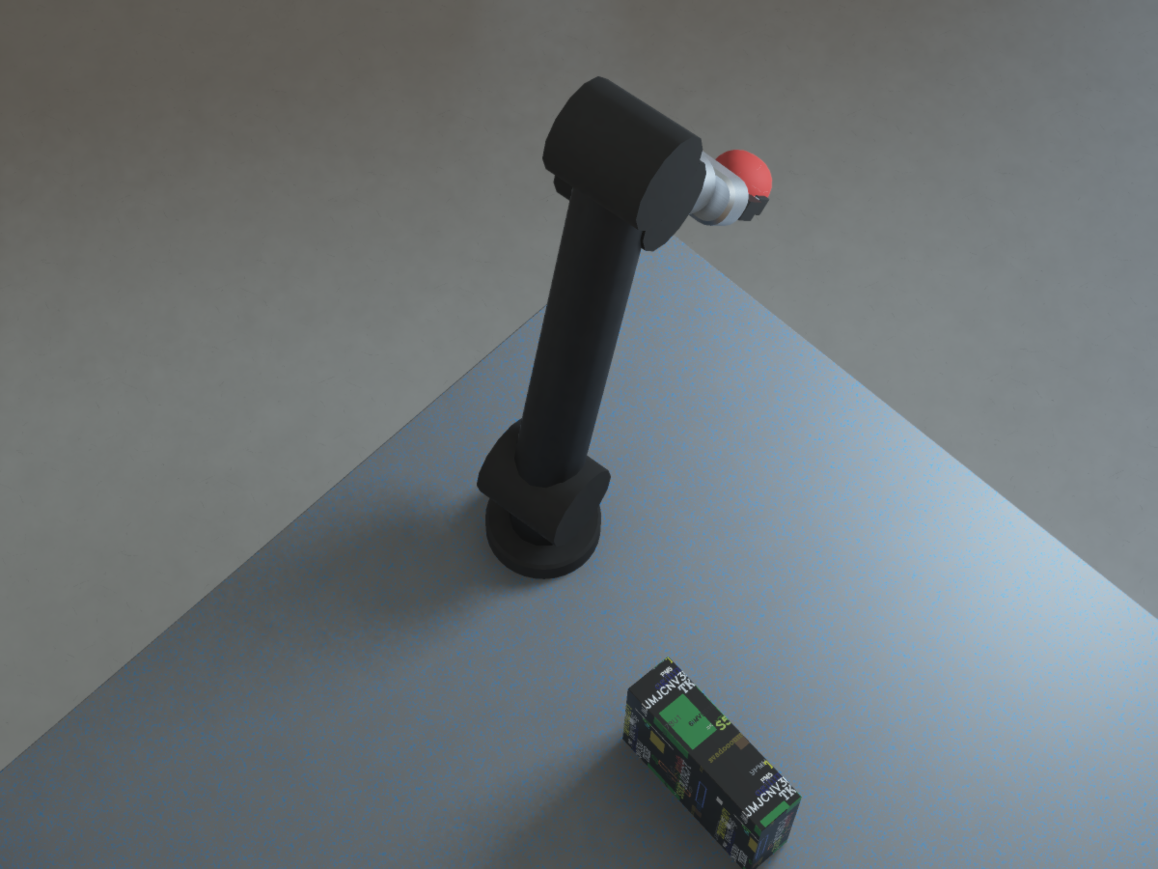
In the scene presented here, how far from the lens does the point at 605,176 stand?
2.006 meters

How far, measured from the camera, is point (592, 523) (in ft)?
8.289

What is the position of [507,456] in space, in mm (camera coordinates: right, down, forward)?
(-83, 25, 2412)

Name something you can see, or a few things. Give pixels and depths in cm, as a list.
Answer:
- box (709, 765): 225.3 cm

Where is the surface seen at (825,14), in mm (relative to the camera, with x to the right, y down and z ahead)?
(492, -839, 4151)

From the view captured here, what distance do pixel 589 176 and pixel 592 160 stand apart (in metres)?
0.017

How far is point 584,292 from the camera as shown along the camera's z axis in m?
2.147

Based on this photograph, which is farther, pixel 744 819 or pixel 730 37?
pixel 730 37

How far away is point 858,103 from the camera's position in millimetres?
4042

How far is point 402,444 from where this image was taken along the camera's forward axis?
2.614m

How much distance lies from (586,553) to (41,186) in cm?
183.1

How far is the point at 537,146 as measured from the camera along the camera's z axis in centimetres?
397.7

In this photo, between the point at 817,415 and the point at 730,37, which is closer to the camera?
the point at 817,415

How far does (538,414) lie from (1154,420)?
1.760m

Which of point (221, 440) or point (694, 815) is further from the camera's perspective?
point (221, 440)

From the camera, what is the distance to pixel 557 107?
402.3 centimetres

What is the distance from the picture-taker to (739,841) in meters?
2.301

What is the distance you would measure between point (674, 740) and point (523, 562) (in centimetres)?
33.8
